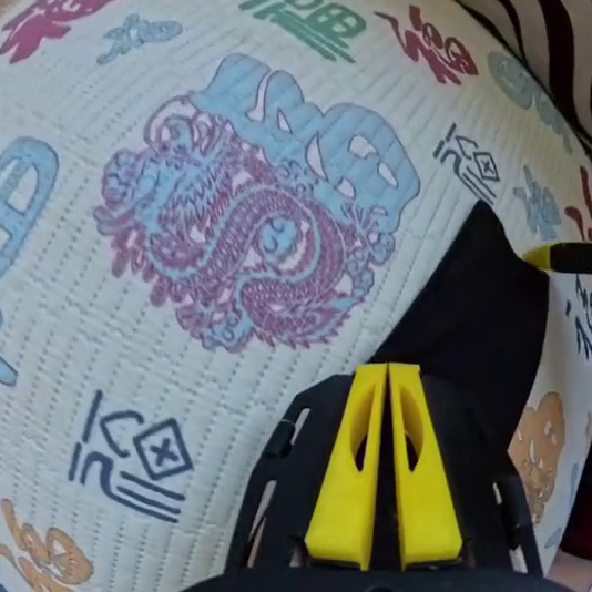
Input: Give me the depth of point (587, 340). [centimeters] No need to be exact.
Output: Approximately 28 cm
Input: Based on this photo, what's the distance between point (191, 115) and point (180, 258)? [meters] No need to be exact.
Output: Approximately 0.10 m
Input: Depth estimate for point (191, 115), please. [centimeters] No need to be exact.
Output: Approximately 20 cm
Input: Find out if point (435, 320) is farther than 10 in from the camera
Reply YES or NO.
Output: NO
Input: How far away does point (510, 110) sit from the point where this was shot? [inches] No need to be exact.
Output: Approximately 12 in
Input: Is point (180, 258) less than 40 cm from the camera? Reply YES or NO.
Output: YES
